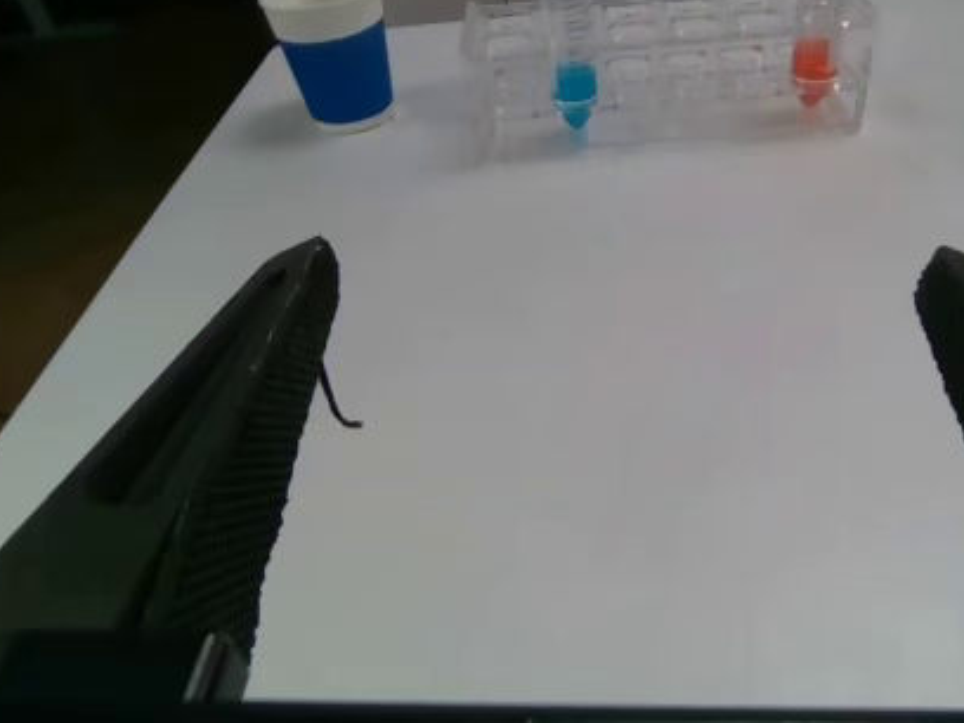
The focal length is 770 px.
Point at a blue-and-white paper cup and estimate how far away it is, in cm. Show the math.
Location: (324, 15)
Endpoints: (287, 55), (386, 44)
Apparent size = √((386 - 287)² + (55 - 44)²) = 100 px
Real size ≈ 6.3 cm
Depth = focal length × real size / apparent size = 770 × 6.3 / 100 = 48.5 cm
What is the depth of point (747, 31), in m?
0.467
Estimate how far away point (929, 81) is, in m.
0.507
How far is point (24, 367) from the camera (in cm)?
153.0
